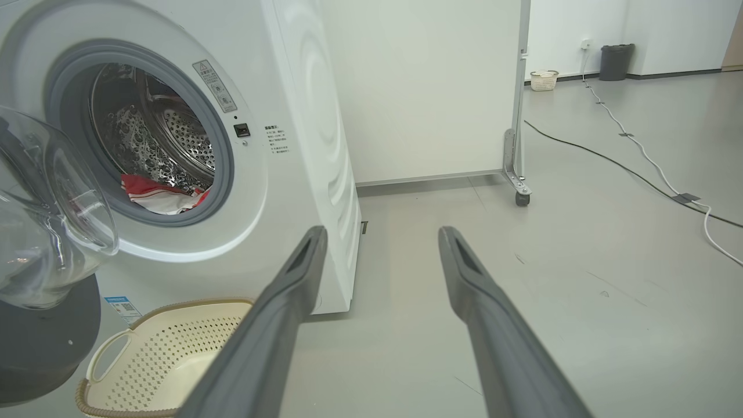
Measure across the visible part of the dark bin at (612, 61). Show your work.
Real span ≈ 21.3 cm
Edge pixels: (600, 61), (630, 63)
Span in pixels = √((630 - 600)² + (63 - 61)²) = 30 px
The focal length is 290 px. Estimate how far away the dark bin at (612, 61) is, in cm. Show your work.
Distance = focal length · real span / span in pixels = 290 · 21.3 / 30 = 205.9 cm
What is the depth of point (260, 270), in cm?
55.2
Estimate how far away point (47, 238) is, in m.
0.30
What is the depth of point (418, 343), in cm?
55.1
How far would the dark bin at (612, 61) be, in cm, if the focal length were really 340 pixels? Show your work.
Distance = focal length · real span / span in pixels = 340 · 21.3 / 30 = 241.4 cm
